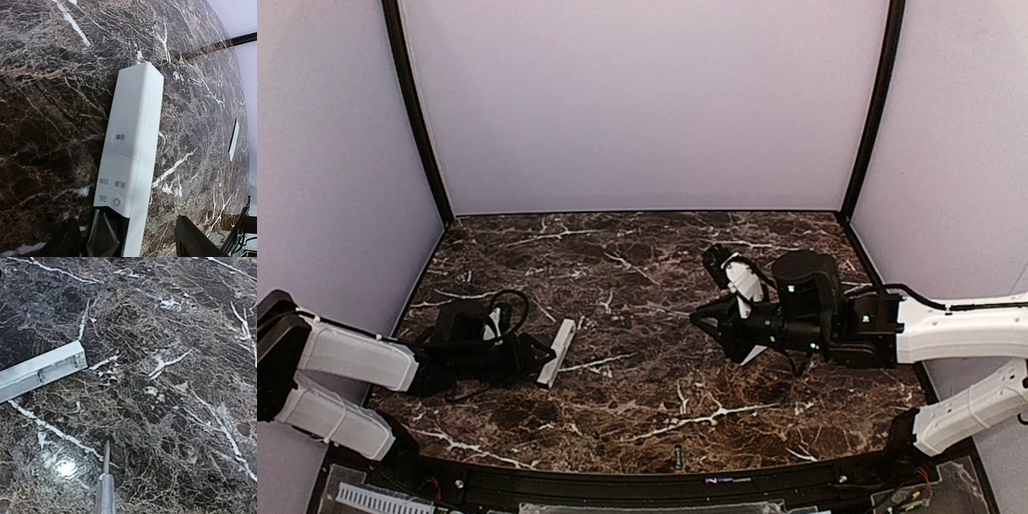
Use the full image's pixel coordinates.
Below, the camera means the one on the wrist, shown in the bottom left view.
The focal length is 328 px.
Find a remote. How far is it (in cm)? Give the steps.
Pixel: (25, 376)
Endpoints: (18, 364), (29, 391)
Size in the image = √((29 − 18)² + (391 − 364)²) = 29 px
Real size ≈ 3.3 cm
Distance = focal length × real size ÷ size in the image = 328 × 3.3 ÷ 29 = 37.3 cm
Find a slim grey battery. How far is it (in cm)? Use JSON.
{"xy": [104, 505], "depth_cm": 10.6}
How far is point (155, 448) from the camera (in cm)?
31.9
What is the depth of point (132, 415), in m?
0.34
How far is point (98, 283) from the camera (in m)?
0.51
